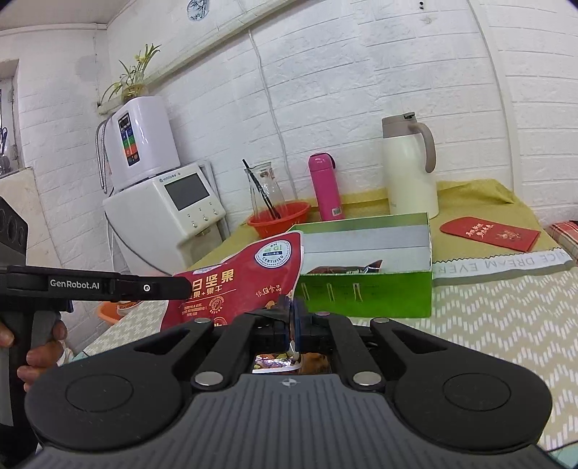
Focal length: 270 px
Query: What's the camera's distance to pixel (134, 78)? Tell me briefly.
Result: Close to 74.0 cm.
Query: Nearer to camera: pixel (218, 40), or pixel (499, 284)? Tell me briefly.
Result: pixel (499, 284)
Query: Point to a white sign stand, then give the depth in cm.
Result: I can't answer that: there isn't a white sign stand in the photo.
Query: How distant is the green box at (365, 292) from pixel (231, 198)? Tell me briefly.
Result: About 71.8 cm, straight-line.
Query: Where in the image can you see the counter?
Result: (488, 318)
